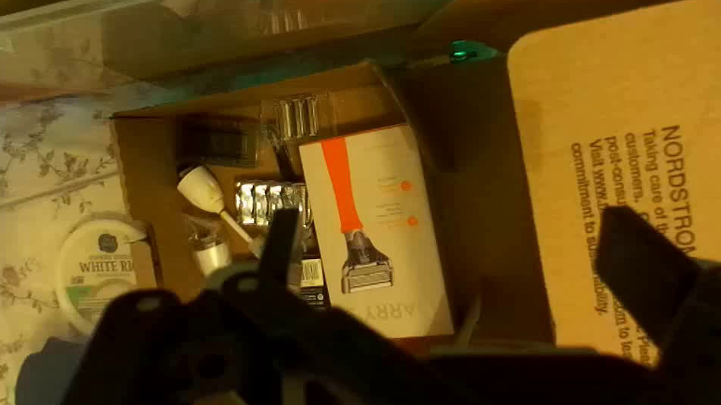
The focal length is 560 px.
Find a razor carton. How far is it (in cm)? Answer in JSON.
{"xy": [375, 229], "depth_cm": 49.1}
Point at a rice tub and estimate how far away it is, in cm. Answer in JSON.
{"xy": [95, 276], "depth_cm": 60.4}
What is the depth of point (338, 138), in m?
0.495
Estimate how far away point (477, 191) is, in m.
0.494
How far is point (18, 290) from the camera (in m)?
0.641
